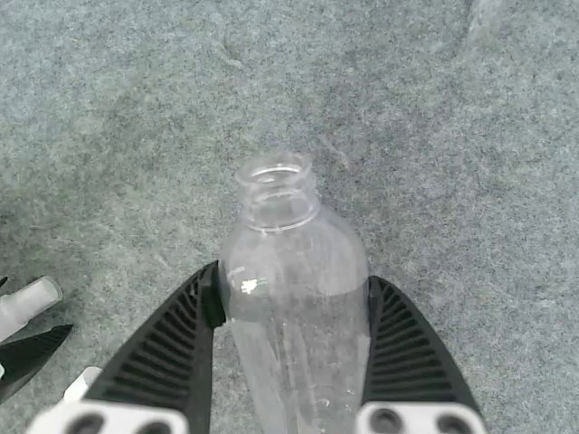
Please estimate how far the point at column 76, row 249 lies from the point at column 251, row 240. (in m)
The distance is about 0.186 m.
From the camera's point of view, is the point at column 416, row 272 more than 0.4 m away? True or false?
false
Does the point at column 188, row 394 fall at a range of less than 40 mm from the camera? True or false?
false
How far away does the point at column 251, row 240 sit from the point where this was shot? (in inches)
Approximately 5.1 in.
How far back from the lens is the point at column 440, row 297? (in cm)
It's 25.4 cm away.
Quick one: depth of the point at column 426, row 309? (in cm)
About 25.3 cm from the camera.
